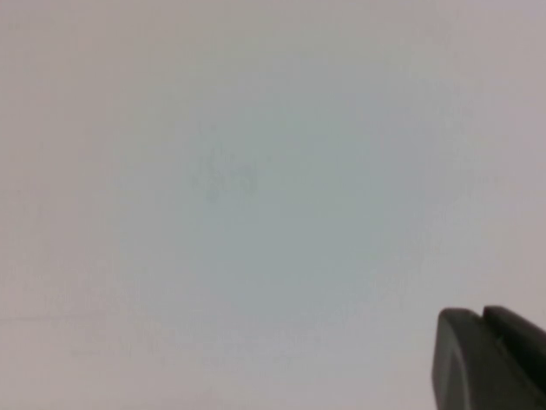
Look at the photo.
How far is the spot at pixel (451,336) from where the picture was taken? It's about 0.100 meters away.
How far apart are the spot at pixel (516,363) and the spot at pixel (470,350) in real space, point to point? They're about 0.007 meters apart.
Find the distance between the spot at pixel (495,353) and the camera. It's 0.089 meters away.
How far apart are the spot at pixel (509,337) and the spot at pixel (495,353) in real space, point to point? 0.008 meters
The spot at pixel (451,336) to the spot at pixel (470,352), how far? Somewhere around 0.010 meters.
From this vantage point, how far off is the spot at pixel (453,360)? Approximately 0.098 meters.
